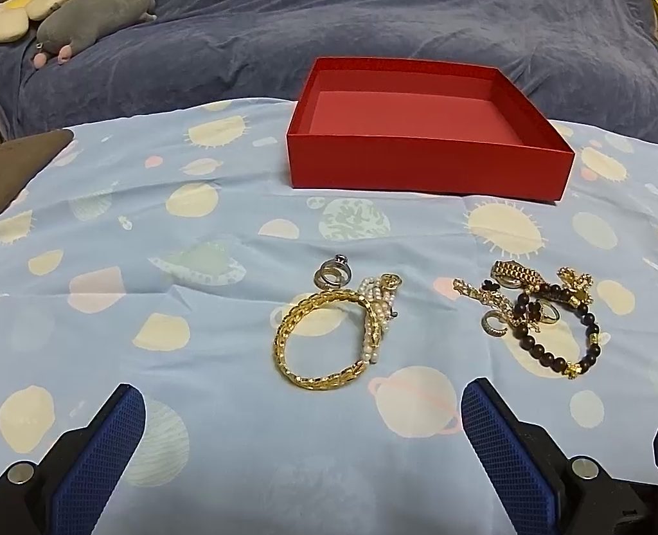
> Of the point at <51, 453> and the point at <484, 366>, which one is farther from the camera?
The point at <484, 366>
> Let me know the depth of the point at <89, 148>.
40.7cm
> Tell me if the point at <29, 236> is nearer to the camera than 10cm. Answer yes or no.
No
> The point at <569, 366> or the point at <104, 140>: which one is farther away from the camera?
The point at <104, 140>
> how far away is the point at <564, 70> from the camera in this shot
75.6cm
> What distance is there between the point at <484, 366> and the point at <51, 453>?
20.2cm
